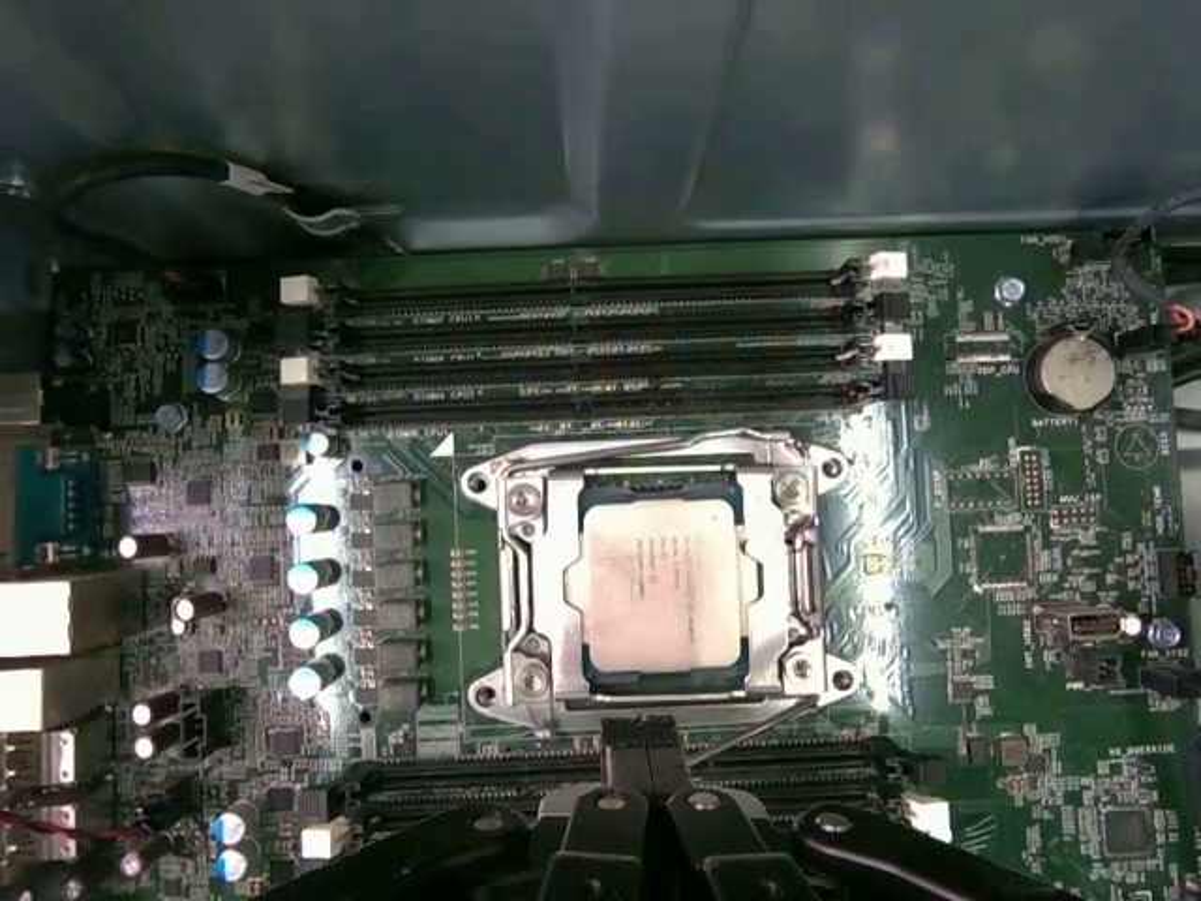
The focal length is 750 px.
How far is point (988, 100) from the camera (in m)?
0.137
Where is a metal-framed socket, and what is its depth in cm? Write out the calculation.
Location: (516, 545)
Endpoints: (502, 589), (820, 578)
Span in pixels = √((820 − 502)² + (589 − 578)²) = 318 px
Physical span ≈ 8.2 cm
Depth = focal length × physical span ÷ span in pixels = 750 × 8.2 ÷ 318 = 19.3 cm
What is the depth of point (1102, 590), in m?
0.199
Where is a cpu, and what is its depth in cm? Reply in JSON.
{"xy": [661, 588], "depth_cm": 18.9}
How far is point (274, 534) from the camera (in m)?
0.197
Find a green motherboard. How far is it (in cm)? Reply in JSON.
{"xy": [1051, 545], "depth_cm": 19.9}
